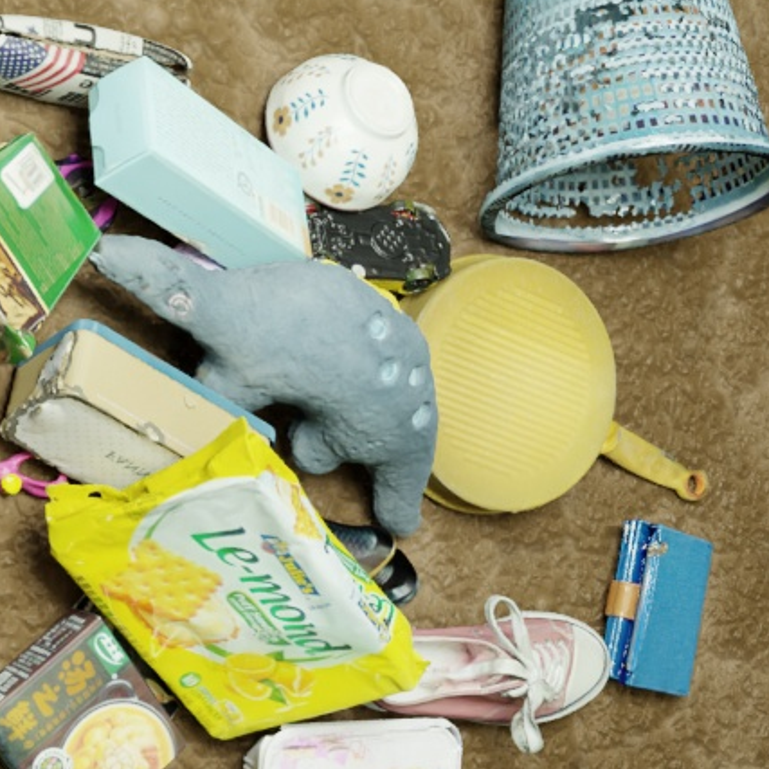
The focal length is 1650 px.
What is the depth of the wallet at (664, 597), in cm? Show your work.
Edges: (666, 526), (638, 689)
True size parallel to the image plane: about 13.5 cm
Size in the image = sqrt((666 - 638)^2 + (689 - 526)^2) = 165 px
Distance from the camera = focal length * true size / size in the image = 1650 * 13.5 / 165 = 135.0 cm
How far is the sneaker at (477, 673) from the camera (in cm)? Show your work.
Edges: (412, 631), (603, 689)
True size parallel to the image plane: about 14.8 cm
Size in the image = sqrt((603 - 412)^2 + (689 - 631)^2) = 200 px
Distance from the camera = focal length * true size / size in the image = 1650 * 14.8 / 200 = 122.1 cm
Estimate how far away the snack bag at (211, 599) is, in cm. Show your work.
Edges: (50, 488), (423, 669)
True size parallel to the image plane: about 26.7 cm
Size in the image = sqrt((423 - 50)^2 + (669 - 488)^2) = 415 px
Distance from the camera = focal length * true size / size in the image = 1650 * 26.7 / 415 = 106.2 cm
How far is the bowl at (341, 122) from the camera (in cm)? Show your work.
Edges: (341, 53), (341, 210)
True size parallel to the image plane: about 10.9 cm
Size in the image = 210 - 53 = 157 px
Distance from the camera = focal length * true size / size in the image = 1650 * 10.9 / 157 = 114.6 cm
